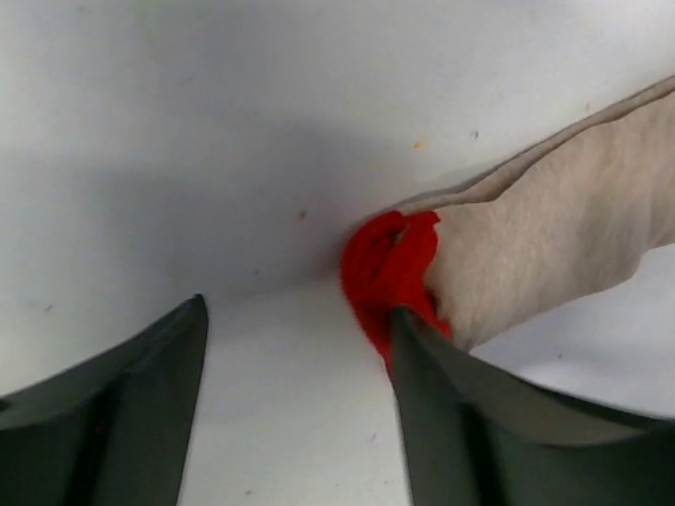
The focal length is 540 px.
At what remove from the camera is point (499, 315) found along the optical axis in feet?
0.688

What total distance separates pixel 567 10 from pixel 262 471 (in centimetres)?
20.1

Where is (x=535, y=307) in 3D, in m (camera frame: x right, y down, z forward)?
(0.083, 0.023, 0.226)

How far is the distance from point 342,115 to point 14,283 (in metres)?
0.100

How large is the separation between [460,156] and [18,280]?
0.452 feet

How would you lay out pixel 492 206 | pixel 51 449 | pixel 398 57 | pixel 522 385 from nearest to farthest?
pixel 51 449, pixel 522 385, pixel 398 57, pixel 492 206

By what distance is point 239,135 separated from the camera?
0.143 metres

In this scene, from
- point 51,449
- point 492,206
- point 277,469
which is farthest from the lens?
point 277,469

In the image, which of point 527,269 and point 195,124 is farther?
point 527,269

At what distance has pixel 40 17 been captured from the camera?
0.110 metres

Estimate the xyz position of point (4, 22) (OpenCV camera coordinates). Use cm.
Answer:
(-7.0, -4.8, 10.8)

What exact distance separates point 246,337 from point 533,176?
0.390 ft

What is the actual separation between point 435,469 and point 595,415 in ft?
0.092

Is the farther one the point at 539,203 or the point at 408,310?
the point at 539,203

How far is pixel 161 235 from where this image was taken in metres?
0.147

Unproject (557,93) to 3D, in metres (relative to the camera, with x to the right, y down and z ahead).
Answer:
(0.076, -0.055, 0.185)

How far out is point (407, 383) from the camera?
12.1 centimetres

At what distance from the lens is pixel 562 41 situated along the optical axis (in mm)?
175

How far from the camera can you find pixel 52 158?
125 mm

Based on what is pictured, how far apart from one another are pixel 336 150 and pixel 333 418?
0.116 meters

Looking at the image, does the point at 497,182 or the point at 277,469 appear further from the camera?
the point at 277,469

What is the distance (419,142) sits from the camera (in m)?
0.170

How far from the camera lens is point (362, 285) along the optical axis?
0.567 ft
